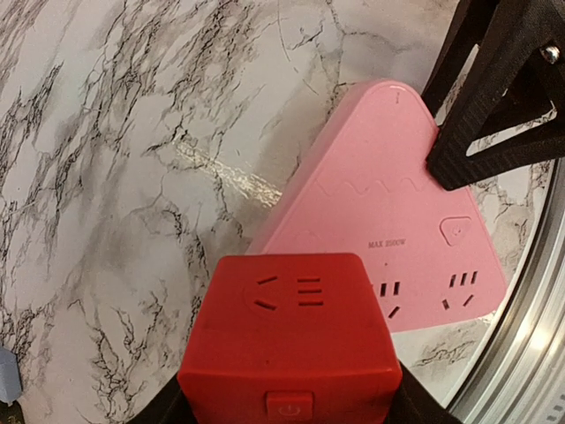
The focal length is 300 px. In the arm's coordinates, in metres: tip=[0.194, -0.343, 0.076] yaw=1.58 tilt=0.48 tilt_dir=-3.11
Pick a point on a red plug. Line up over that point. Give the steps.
Red plug: pixel (291, 344)
Spot straight below the gripper: (290, 373)
Gap right in the picture ≈ 0.001 m
Gap up in the picture ≈ 0.020 m
Picture right, in the arm's axes = (cos(yaw), sin(yaw)) = (cos(1.58), sin(1.58)) = (-0.009, 1.000)
Picture up, in the arm's axes = (-sin(yaw), cos(yaw)) = (-1.000, -0.009)
Move = gap right * picture right + gap up * picture up = 0.001 * (-0.009, 1.000) + 0.020 * (-1.000, -0.009) = (-0.020, 0.001) m
Target = tip + move = (0.194, -0.343) + (-0.020, 0.001) = (0.174, -0.342) m
Length of the move = sqrt((-0.020)^2 + 0.001^2) = 0.02002 m
Lined up before the move (within 0.02 m)? 0.02002 >= 0.02, so no
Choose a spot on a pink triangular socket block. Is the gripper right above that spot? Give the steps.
Pink triangular socket block: pixel (362, 196)
Spot straight below the gripper: (290, 373)
Gap right in the picture ≈ 0.029 m
Gap up in the picture ≈ 0.061 m
Picture right, in the arm's axes = (cos(yaw), sin(yaw)) = (cos(1.58), sin(1.58)) = (-0.009, 1.000)
Picture up, in the arm's axes = (-sin(yaw), cos(yaw)) = (-1.000, -0.009)
Move = gap right * picture right + gap up * picture up = 0.029 * (-0.009, 1.000) + 0.061 * (-1.000, -0.009) = (-0.061, 0.028) m
Target = tip + move = (0.194, -0.343) + (-0.061, 0.028) = (0.133, -0.315) m
Length of the move = sqrt((-0.061)^2 + 0.028^2) = 0.067 m
Lined up (within 0.02 m)? 0.067 >= 0.02, so no
